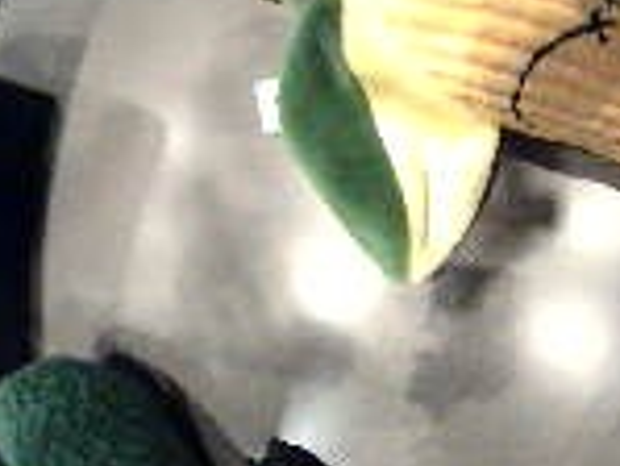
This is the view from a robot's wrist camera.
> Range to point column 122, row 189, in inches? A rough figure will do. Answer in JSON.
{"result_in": 7}
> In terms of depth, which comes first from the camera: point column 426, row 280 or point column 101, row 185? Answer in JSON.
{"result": "point column 426, row 280"}
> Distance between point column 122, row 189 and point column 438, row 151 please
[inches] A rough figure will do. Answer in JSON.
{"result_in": 7}
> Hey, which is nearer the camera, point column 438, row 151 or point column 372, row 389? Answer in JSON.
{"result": "point column 438, row 151"}
